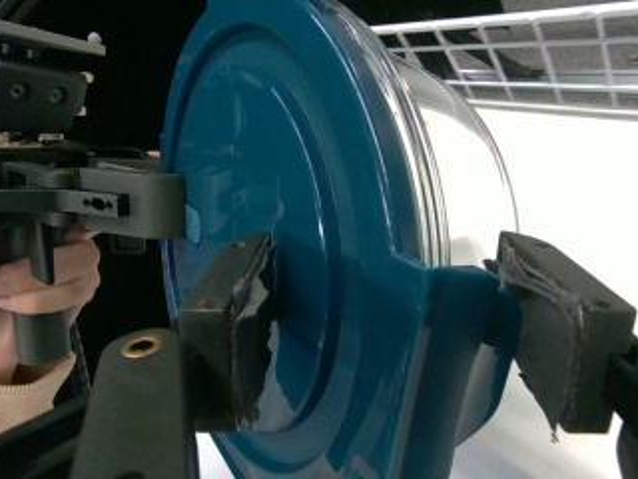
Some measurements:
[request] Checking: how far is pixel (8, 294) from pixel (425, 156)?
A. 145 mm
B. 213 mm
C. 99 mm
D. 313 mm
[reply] B. 213 mm
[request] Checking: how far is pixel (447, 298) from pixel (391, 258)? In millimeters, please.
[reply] 11 mm
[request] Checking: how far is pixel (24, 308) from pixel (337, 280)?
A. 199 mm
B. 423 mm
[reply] A. 199 mm
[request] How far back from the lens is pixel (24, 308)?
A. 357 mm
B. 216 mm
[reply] B. 216 mm
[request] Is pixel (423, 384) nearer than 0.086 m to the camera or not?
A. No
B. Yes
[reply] B. Yes
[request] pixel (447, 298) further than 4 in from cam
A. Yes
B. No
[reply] B. No
